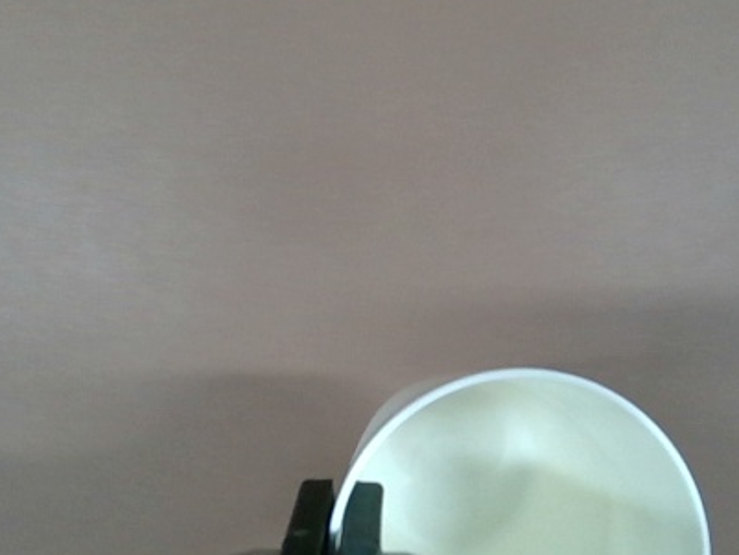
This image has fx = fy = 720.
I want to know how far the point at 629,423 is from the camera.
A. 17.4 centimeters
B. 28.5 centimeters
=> A.
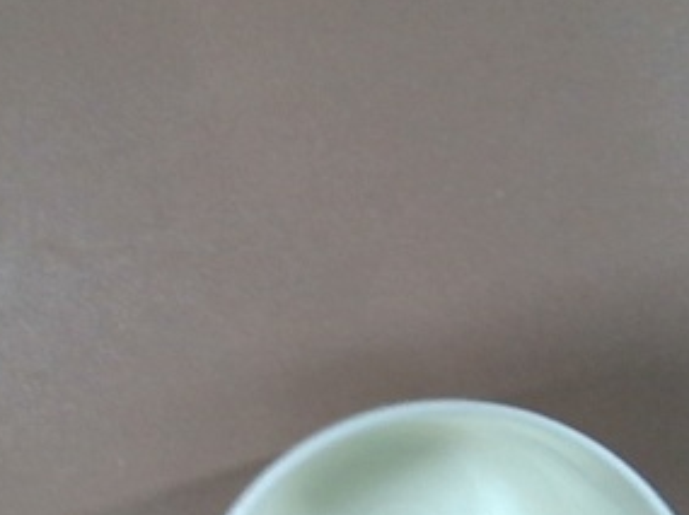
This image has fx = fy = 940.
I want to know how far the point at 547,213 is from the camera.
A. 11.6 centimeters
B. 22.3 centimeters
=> B.
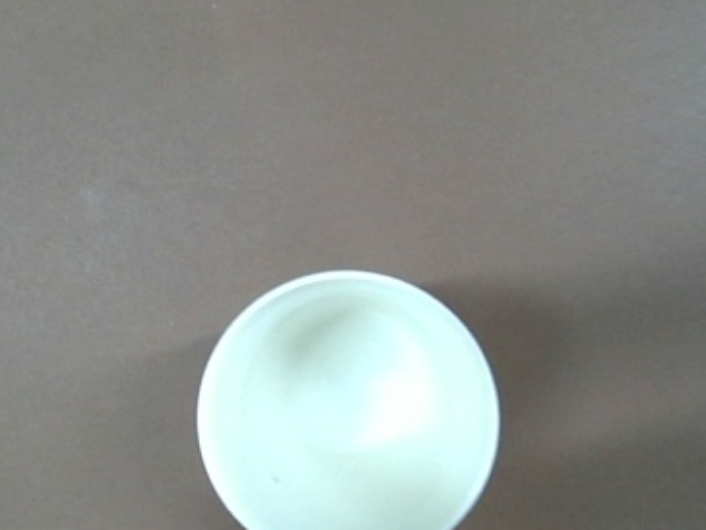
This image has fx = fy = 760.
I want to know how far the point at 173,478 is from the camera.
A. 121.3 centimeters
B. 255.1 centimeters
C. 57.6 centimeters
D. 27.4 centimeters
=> D.
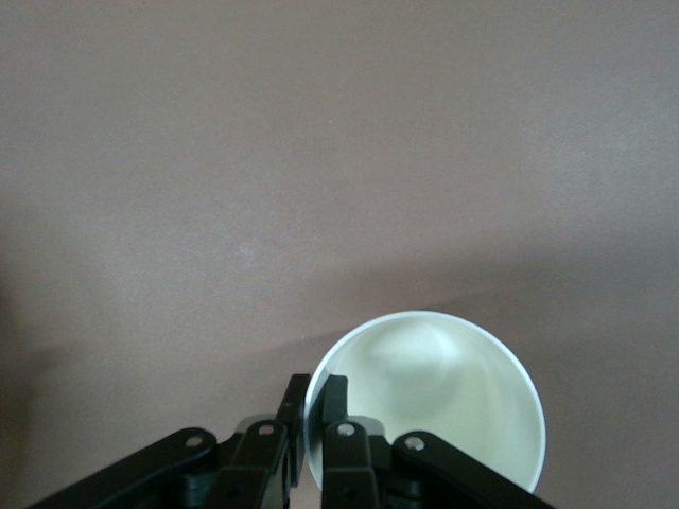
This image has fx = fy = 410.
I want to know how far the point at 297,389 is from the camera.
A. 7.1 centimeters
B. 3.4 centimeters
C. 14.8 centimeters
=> C.
